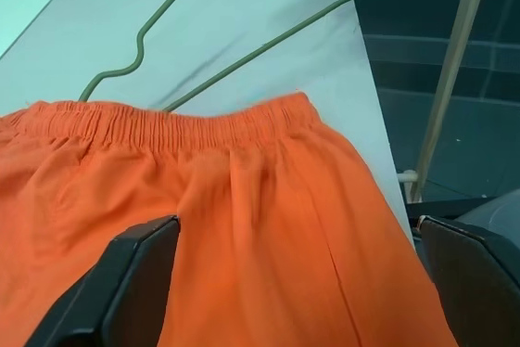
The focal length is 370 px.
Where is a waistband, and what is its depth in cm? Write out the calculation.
Position in the image: (102, 122)
Opposite edges: (17, 130), (319, 119)
Apparent size = sqrt((319 - 17)^2 + (130 - 119)^2) = 302 px
Physical size ≈ 20.3 cm
Distance from the camera = focal length * physical size / apparent size = 370 * 20.3 / 302 = 24.9 cm
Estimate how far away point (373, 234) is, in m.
0.190
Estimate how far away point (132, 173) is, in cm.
22.3
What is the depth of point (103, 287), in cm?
6.6
